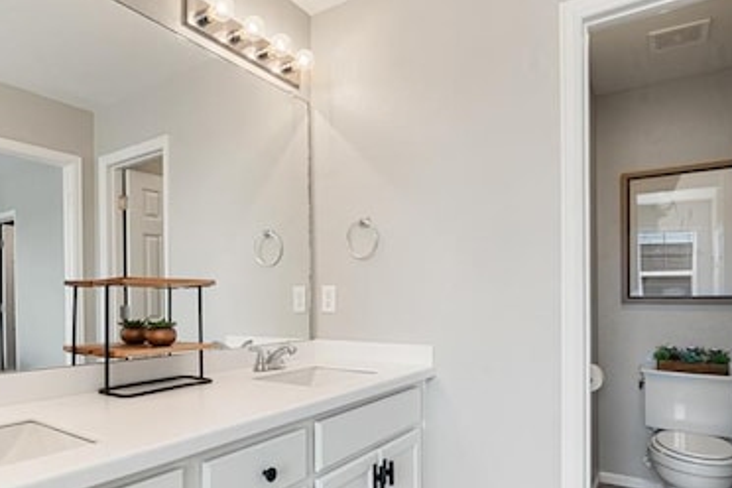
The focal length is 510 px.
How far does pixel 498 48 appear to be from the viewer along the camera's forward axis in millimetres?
1927

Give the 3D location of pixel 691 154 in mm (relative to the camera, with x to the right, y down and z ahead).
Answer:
(1774, -462, 3105)

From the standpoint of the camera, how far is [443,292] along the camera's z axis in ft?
6.34

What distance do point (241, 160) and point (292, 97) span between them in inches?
16.7

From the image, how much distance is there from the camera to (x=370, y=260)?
212cm

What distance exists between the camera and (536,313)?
1.75 m

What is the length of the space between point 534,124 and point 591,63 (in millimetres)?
1408

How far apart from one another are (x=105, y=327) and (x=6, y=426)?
43 cm

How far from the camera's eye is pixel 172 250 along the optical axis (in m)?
1.69

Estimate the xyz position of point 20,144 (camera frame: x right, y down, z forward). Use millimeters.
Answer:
(-911, -257, 1289)

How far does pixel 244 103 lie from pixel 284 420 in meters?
1.35

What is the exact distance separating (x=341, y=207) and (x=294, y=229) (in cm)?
22

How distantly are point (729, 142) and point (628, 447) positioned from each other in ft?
5.83

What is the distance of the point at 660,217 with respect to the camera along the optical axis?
3.14m

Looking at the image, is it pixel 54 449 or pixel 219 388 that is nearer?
pixel 54 449

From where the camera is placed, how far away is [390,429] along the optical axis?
64.8 inches

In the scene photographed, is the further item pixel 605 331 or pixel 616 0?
pixel 605 331

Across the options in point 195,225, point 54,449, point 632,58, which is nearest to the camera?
point 54,449

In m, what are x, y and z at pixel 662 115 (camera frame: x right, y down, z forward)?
(1.66, -0.70, 3.21)

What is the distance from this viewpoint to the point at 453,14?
204 centimetres

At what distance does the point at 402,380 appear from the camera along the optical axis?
171 cm

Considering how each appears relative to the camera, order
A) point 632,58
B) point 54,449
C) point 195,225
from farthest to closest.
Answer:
point 632,58 > point 195,225 > point 54,449

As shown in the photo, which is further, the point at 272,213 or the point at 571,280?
the point at 272,213
